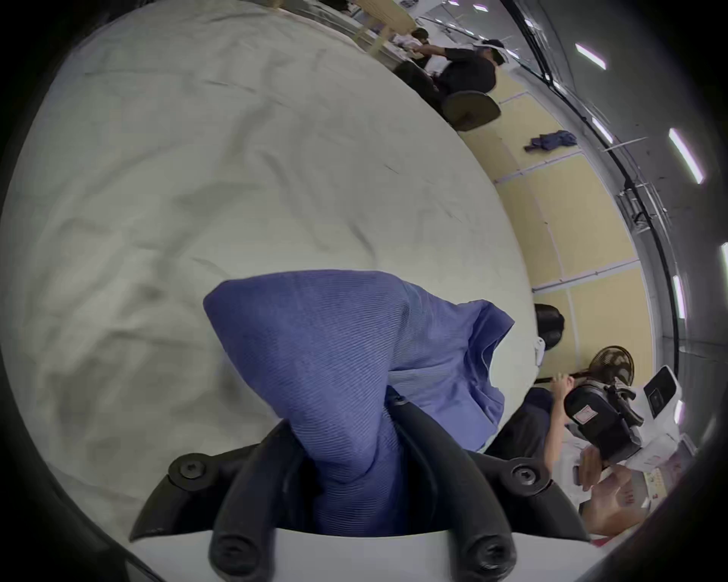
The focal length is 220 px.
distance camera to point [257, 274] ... 12.4 centimeters
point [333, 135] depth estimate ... 19.9 centimeters
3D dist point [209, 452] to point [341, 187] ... 22.8 centimeters
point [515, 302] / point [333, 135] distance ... 67.2 centimeters
